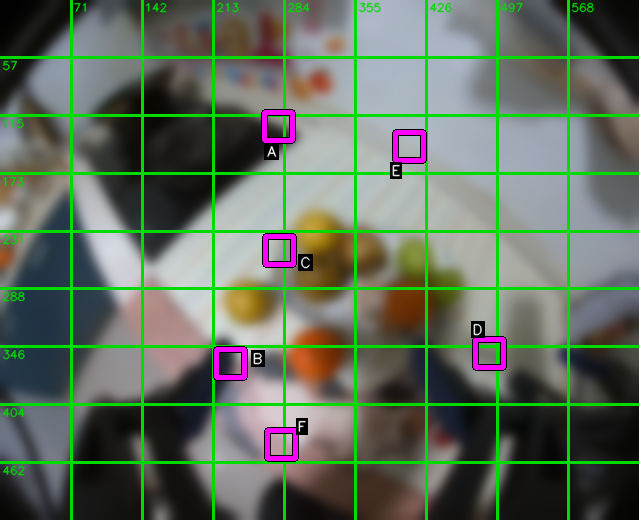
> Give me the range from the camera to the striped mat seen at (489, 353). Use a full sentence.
The distance between the lens and the striped mat seen at (489, 353) is 12.3 inches.
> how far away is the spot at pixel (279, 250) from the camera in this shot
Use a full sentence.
The distance between the camera and the spot at pixel (279, 250) comes out to 13.2 inches.
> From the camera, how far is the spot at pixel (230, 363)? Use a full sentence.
The camera sees the spot at pixel (230, 363) at a depth of 4.0 inches.
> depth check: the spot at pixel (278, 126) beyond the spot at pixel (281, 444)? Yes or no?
yes
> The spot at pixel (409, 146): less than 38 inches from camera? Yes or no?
yes
